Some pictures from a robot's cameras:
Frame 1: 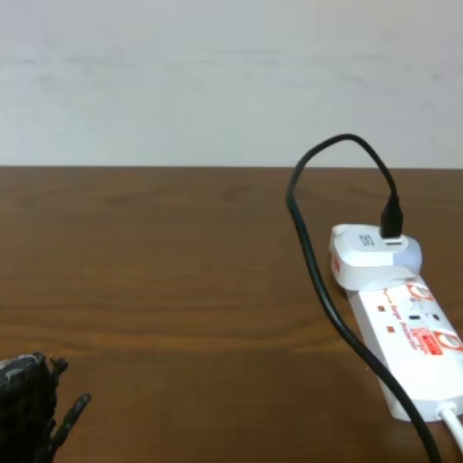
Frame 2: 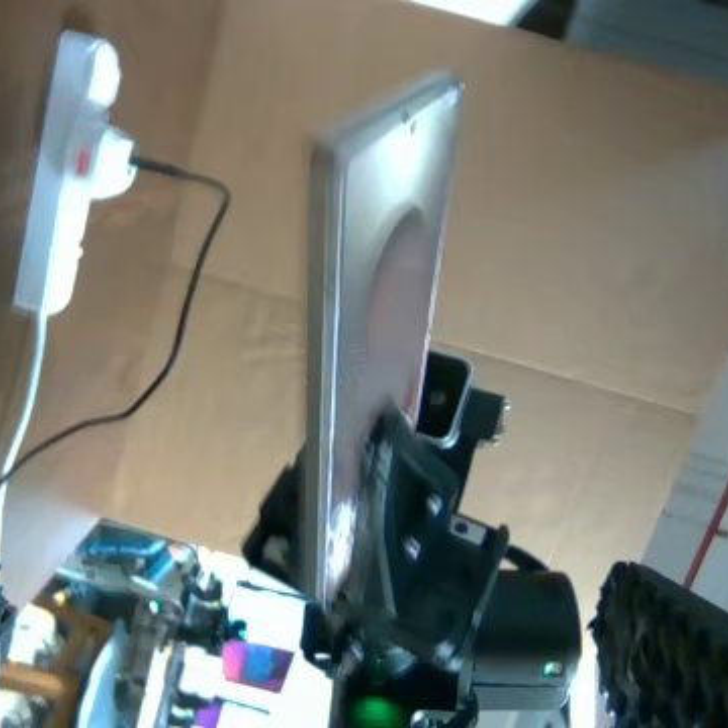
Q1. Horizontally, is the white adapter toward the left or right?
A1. left

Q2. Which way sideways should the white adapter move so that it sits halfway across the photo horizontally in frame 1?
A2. left

